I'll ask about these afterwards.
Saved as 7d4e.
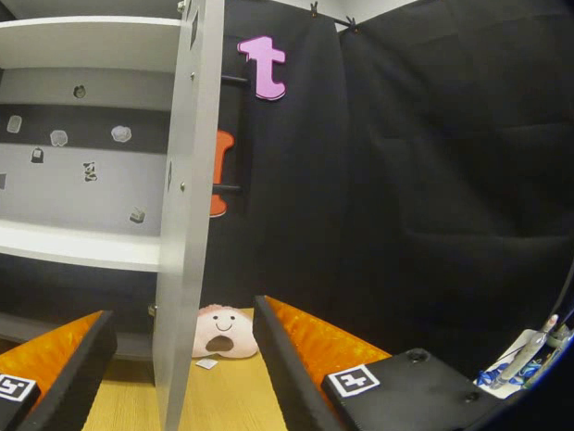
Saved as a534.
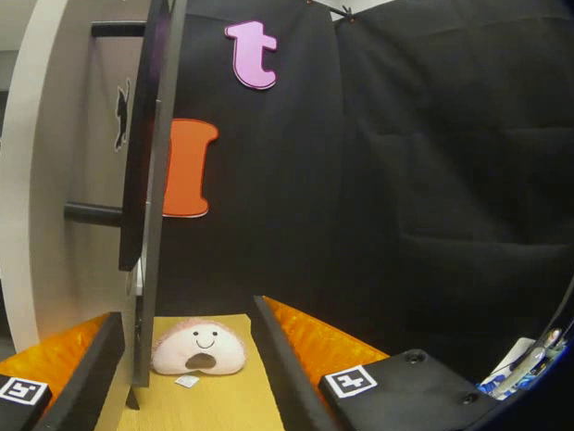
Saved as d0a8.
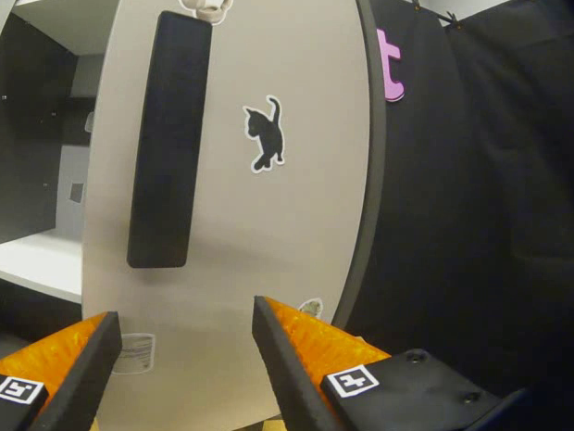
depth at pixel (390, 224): 78.1 centimeters
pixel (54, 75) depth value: 32.7 centimeters
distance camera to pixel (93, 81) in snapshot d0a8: 40.8 centimeters
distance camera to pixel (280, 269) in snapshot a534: 90.9 centimeters
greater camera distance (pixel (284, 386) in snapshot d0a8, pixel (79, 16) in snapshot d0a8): pixel (79, 16) in snapshot d0a8
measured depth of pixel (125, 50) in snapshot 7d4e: 42.7 centimeters
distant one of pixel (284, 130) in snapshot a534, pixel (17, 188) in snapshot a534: pixel (284, 130) in snapshot a534
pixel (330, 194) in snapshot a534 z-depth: 94.3 centimeters
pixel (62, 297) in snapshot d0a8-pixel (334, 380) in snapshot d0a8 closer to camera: pixel (334, 380) in snapshot d0a8
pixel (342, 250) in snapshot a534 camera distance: 98.4 centimeters
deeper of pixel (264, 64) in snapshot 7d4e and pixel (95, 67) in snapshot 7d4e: pixel (264, 64) in snapshot 7d4e
